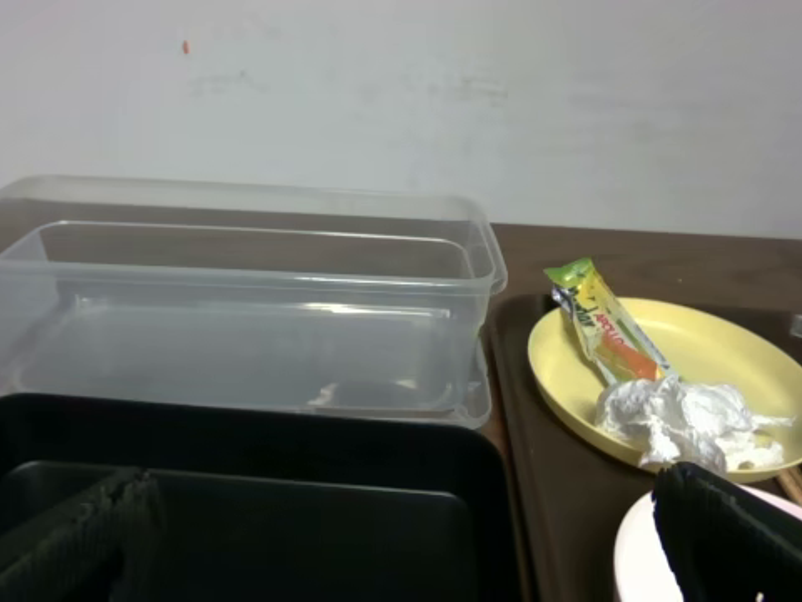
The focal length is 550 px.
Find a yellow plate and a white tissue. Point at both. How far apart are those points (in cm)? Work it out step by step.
Yellow plate: pixel (714, 352), depth ~ 40.1 cm
White tissue: pixel (695, 425), depth ~ 28.2 cm
Gap across the image ~ 8.2 cm
Depth gap = 40.1 - 28.2 = 11.9 cm
Distance = sqrt(gap across the image**2 + depth gap**2) = sqrt(8.2**2 + 11.9**2) = 14.5 cm
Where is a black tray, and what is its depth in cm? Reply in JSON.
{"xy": [331, 509], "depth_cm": 28.0}
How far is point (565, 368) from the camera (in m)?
0.38
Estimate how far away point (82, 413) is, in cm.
28.5
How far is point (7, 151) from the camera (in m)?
0.57
